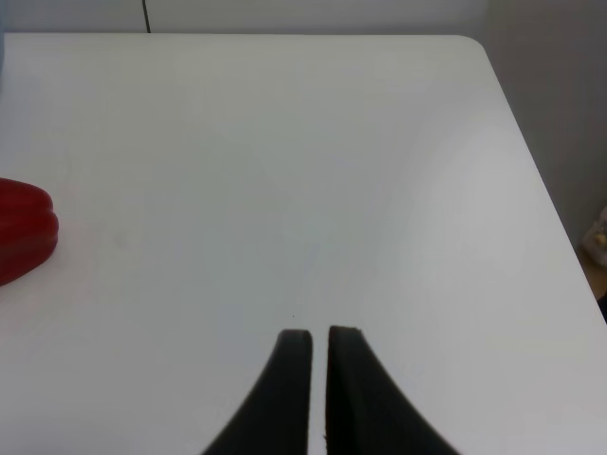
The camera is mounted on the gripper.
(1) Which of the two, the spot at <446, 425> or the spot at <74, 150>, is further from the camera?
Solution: The spot at <74, 150>
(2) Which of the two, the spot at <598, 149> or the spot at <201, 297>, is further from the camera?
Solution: The spot at <598, 149>
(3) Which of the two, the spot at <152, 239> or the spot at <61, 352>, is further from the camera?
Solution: The spot at <152, 239>
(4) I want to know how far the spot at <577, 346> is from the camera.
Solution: ~43.0 cm
